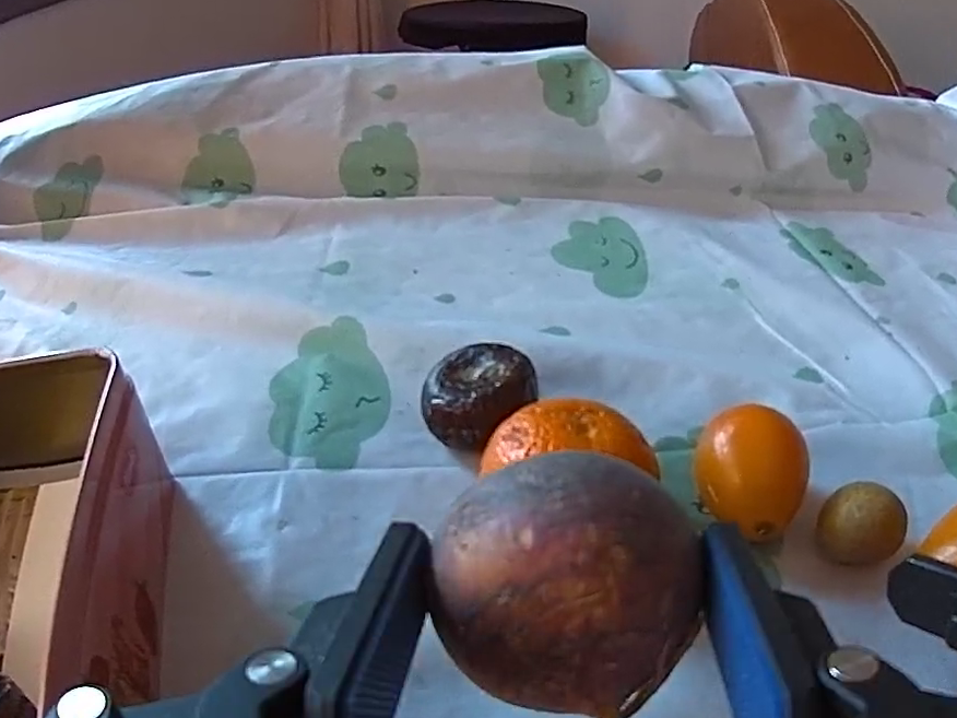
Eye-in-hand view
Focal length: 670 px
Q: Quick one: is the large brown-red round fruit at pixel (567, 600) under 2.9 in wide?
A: yes
